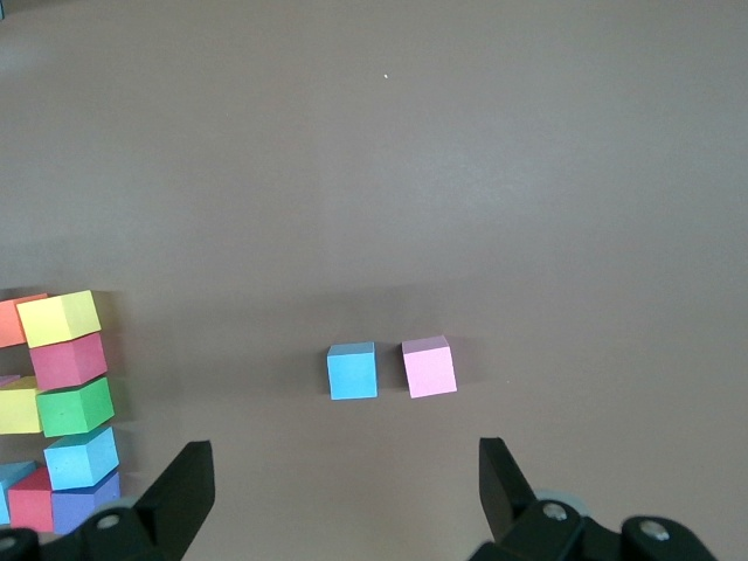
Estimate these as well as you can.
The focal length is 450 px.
Prompt: I'd like the distance from the camera to the pink block at <429, 368>. Roughly is fine.
Response: 584mm

Prompt: Please say if the pink block at <429, 368> is on the left or right of the tool.
Response: right

Prompt: Along the direction of approach, how far does the blue block at <352, 362> lie ahead of the tips? Roughly is fine.
Response: 416mm

